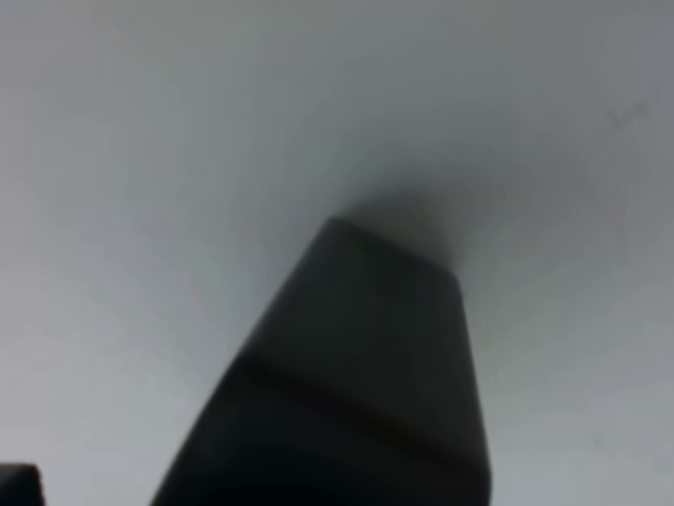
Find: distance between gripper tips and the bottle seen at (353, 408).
33 millimetres
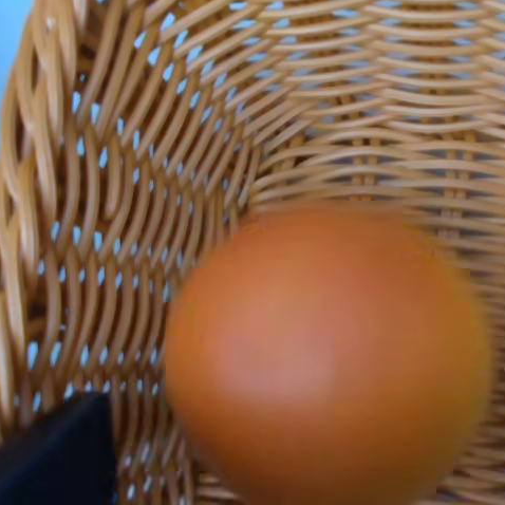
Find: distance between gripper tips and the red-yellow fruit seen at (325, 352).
12 millimetres
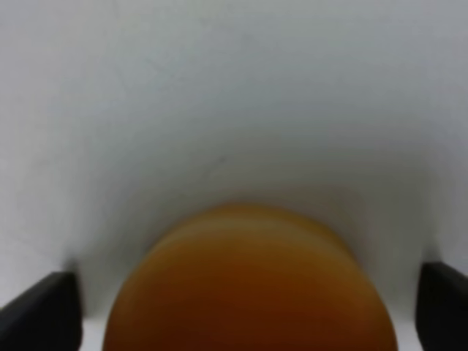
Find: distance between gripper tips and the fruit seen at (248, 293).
32 millimetres
